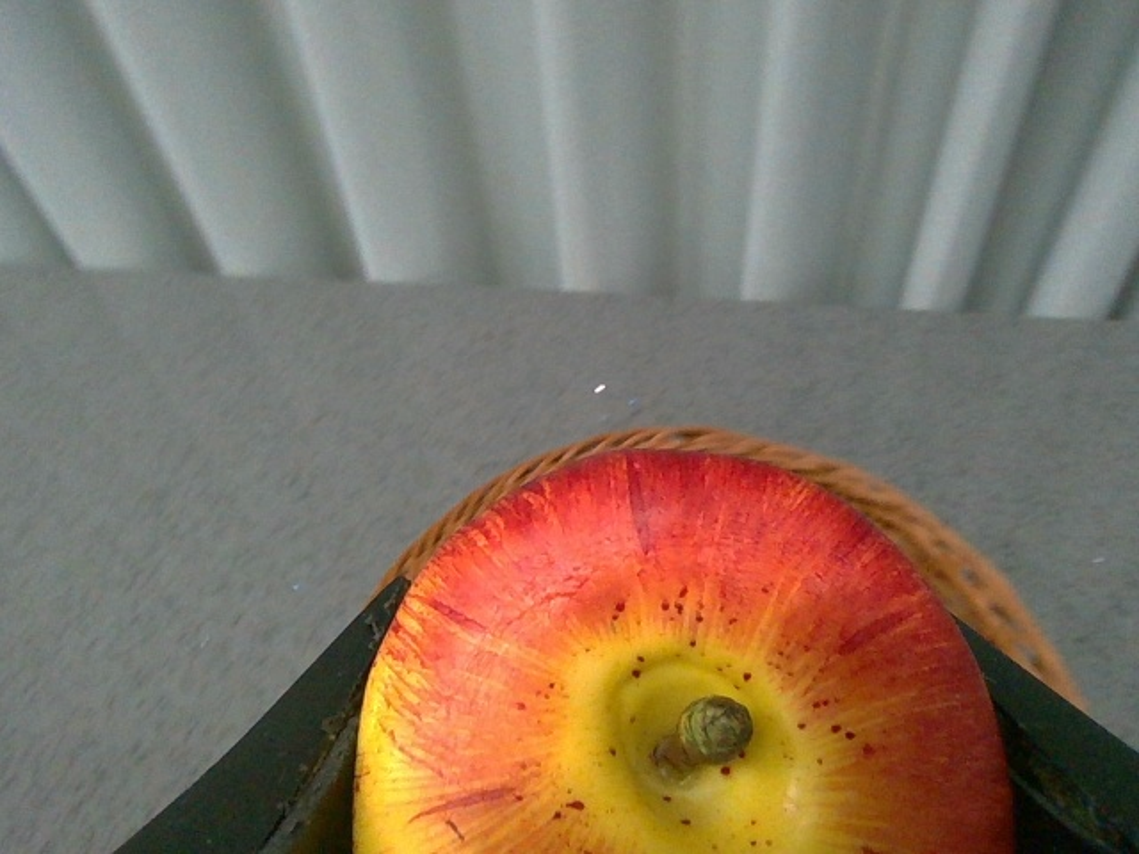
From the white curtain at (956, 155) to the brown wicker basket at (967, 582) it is 289 mm.
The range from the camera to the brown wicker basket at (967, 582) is 248 mm.
